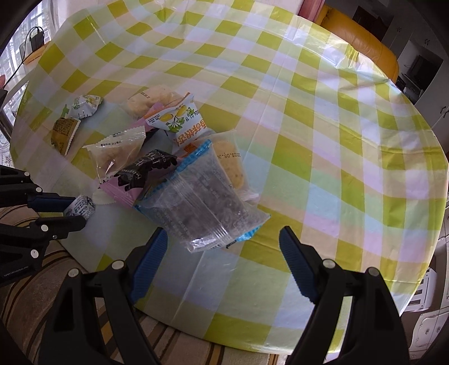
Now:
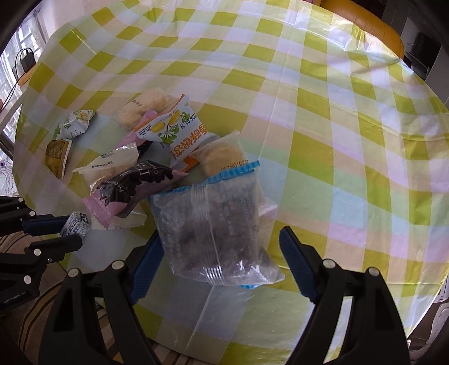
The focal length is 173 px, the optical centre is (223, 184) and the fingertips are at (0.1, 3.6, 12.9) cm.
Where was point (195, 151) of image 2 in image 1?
[195, 141]
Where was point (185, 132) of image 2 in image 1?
[189, 124]
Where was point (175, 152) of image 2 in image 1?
[179, 140]
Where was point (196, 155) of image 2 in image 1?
[197, 144]
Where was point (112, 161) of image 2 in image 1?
[121, 140]
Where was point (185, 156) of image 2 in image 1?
[186, 144]
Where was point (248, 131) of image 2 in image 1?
[240, 130]
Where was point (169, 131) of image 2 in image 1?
[176, 122]
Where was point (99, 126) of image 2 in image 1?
[105, 112]
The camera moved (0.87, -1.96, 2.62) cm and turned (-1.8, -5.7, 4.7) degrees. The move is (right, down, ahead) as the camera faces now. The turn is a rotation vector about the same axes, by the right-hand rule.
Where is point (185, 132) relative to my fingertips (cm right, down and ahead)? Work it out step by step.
Match in image 1: (189, 124)
Lens distortion: small
With the camera's turn undone = (189, 124) rotated by (1.8, 5.7, -4.7) degrees = (201, 121)
Parallax in x = 201 - 185 = 16 px
Pixels from centre = 201 - 223 = -22 px
Depth = (focal length · move right - pixels from centre · move ahead) / parallax = (173 · 0.87 - (-22) · 2.62) / 16 = (150.51 - (-57.64)) / 16 = 208.15 / 16 = 13.0 cm
Right of the camera ≈ -3.0 cm
Down from the camera ≈ -4.2 cm
Offset = (right, down, depth) - fingertips = (-3.0, -4.2, 13.0) - (0.1, 3.6, 12.9) = (-3.1, -7.8, 0.1) cm
Between the fingers? no
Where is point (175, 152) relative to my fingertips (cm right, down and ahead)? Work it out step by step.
Match in image 1: (179, 140)
Lens distortion: too large to triangulate
Depth ≈ 14.0 cm
Right of the camera ≈ -4.0 cm
Down from the camera ≈ -2.7 cm
Offset = (right, down, depth) - fingertips = (-4.0, -2.7, 14.0) - (0.1, 3.6, 12.9) = (-4.1, -6.3, 1.1) cm
Between the fingers? no
